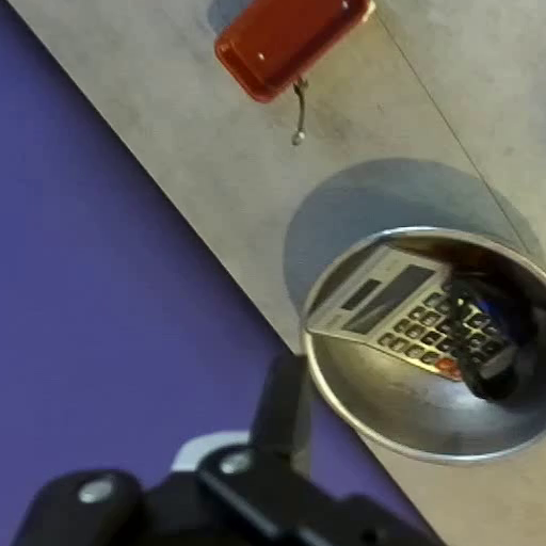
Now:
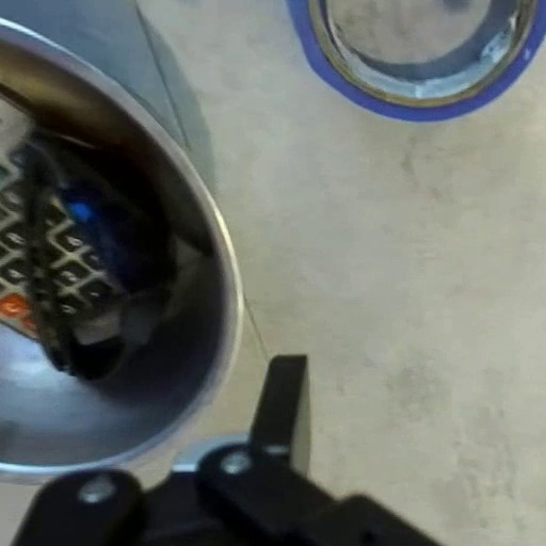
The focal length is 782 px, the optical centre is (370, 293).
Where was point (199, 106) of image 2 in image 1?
[529, 225]
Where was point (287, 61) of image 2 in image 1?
out of view
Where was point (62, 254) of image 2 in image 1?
[470, 330]
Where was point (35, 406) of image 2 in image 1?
[467, 420]
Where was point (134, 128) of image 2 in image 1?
[503, 256]
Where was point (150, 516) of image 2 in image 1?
on the gripper
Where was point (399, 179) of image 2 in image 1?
out of view
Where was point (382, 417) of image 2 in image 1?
out of view
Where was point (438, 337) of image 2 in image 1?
out of view
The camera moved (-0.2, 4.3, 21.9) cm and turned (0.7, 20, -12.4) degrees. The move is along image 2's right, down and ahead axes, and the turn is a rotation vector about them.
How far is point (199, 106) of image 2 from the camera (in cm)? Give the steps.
Same point in image 1: (529, 225)
Lens distortion: small
With the camera's turn undone = (529, 225) rotated by (-0.7, -20, 12.4) degrees = (265, 241)
Parallax in y = 241 - 106 = 135 px
Pixels from centre = 241 - 293 = -52 px
Depth = (focal length * move down - pixels from centre * move ahead) / parallax = (782 * 4.3 - (-52) * 21.9) / 135 = (3362.6 - (-1138.8)) / 135 = 4501.4 / 135 = 33.3 cm
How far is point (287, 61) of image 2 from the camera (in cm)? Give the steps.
Same point in image 1: out of view, so can't triangulate
Depth ~ 32.0 cm
